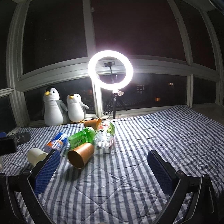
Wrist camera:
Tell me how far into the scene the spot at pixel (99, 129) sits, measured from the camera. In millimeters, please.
432 millimeters
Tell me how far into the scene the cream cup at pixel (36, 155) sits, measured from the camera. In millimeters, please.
270 millimeters
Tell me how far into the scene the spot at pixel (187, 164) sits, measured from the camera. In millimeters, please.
271 millimeters
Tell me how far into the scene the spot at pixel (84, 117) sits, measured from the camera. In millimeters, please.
758 millimeters
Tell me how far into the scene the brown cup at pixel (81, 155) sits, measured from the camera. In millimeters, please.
305 millimeters
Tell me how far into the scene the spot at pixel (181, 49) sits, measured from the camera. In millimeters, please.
738 millimeters
